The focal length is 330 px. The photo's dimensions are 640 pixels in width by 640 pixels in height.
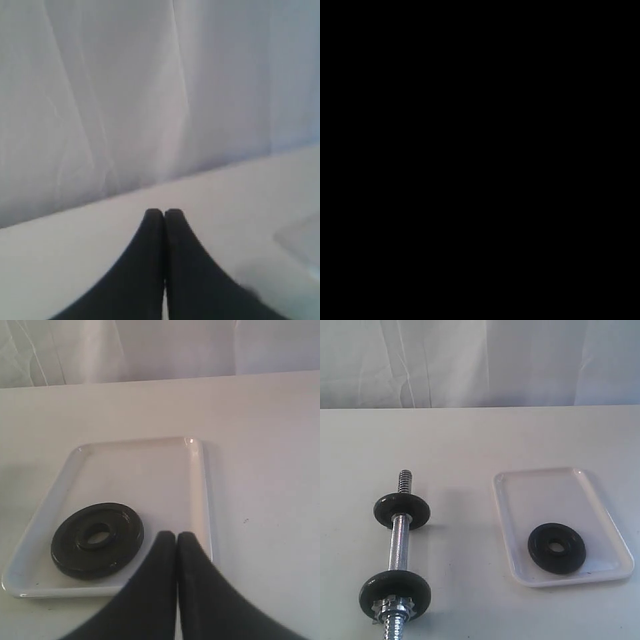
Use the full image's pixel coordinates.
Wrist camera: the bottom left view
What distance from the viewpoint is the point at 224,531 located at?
0.332 metres

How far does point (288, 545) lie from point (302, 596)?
53 millimetres

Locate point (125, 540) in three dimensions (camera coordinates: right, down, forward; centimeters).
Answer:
(-3.3, 5.9, 32.5)

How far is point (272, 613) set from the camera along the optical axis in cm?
26.4

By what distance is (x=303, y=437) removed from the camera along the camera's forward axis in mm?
437

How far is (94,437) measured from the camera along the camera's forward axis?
1.673 ft

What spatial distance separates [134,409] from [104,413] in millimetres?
53

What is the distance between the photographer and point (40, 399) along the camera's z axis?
0.655m

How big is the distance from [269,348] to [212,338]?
0.110m

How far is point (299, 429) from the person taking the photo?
1.487 feet

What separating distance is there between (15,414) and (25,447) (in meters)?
0.134

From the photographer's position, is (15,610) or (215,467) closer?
(15,610)

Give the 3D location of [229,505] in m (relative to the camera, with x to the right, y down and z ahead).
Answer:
(0.076, 0.028, 0.359)

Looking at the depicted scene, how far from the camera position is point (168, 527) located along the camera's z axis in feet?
1.133

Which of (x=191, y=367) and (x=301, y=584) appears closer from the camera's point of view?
(x=301, y=584)

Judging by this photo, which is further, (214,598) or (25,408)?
(25,408)

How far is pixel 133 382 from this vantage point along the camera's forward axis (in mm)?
655
